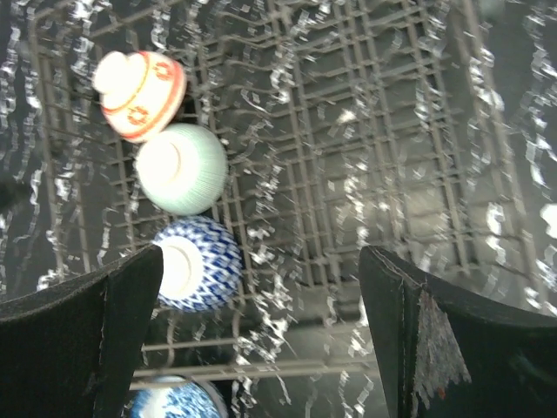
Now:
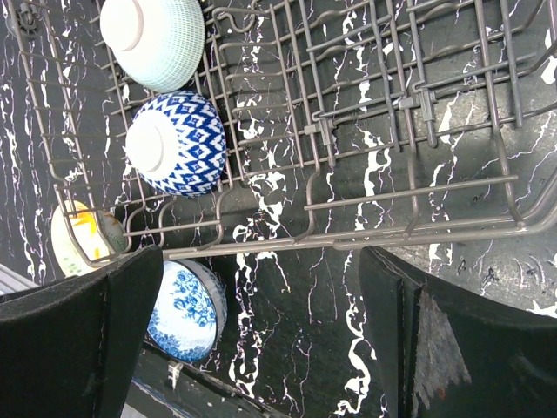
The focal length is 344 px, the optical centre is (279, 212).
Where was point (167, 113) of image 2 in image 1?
[194, 241]
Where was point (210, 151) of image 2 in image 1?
[229, 275]
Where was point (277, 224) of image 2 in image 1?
[281, 340]
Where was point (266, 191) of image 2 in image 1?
[273, 309]
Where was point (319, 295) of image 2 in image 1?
[318, 406]
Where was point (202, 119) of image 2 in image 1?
[224, 247]
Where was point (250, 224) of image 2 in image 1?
[253, 337]
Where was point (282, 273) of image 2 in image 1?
[282, 385]
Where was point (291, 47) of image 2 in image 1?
[305, 194]
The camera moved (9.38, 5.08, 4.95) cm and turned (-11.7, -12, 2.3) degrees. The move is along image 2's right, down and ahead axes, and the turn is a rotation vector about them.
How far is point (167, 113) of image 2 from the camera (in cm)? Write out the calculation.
Same point in image 1: (194, 241)
Lens distortion: small
With the camera's turn undone = (194, 241) rotated by (11.7, 12, -2.3) degrees = (268, 172)
Shift in x = 268 − 167 = 101 px
Pixels from centre = 268 − 279 = -11 px
Depth = (focal length × move right − pixels from centre × move ahead) ÷ shift = (344 × 9.38 − (-11) × 4.95) ÷ 101 = (3226.72 − (-54.45)) ÷ 101 = 3281.17 ÷ 101 = 32.5 cm
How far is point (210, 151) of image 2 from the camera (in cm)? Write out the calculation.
Same point in image 1: (229, 275)
Lens distortion: small
With the camera's turn undone = (229, 275) rotated by (11.7, 12, -2.3) degrees = (303, 204)
Shift in x = 303 − 210 = 93 px
Pixels from centre = 303 − 279 = 24 px
Depth = (focal length × move right − pixels from centre × move ahead) ÷ shift = (344 × 9.38 − 24 × 4.95) ÷ 93 = (3226.72 − 118.8) ÷ 93 = 3107.92 ÷ 93 = 33.4 cm
